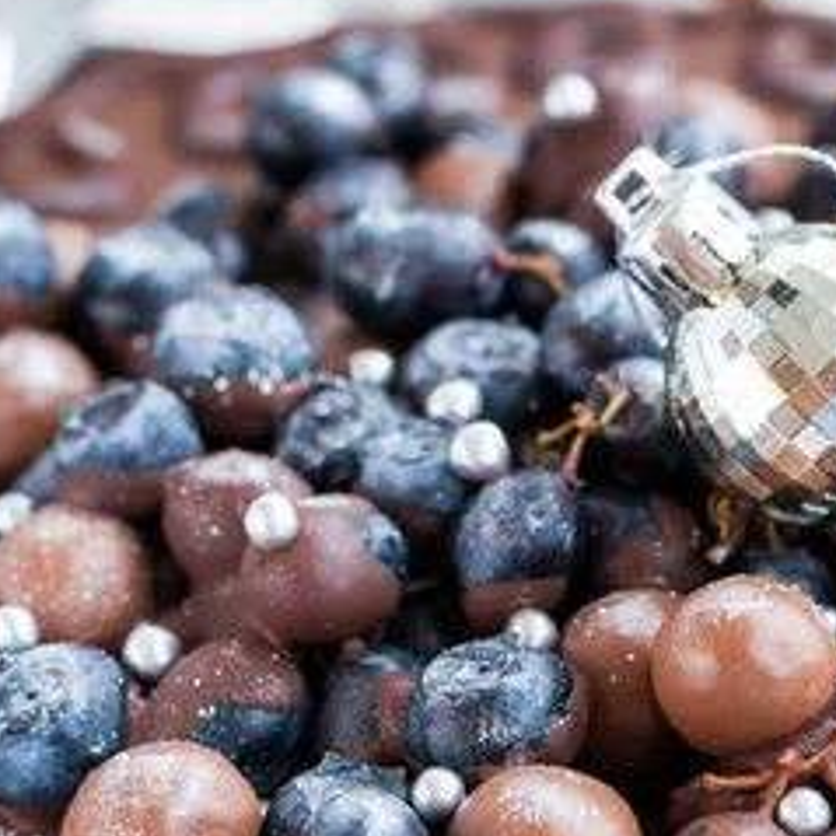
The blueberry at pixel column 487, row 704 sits 30.7 cm from the camera.
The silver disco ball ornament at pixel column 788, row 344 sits 31.6 cm from the camera.
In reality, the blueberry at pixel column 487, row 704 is 1.4 cm wide.
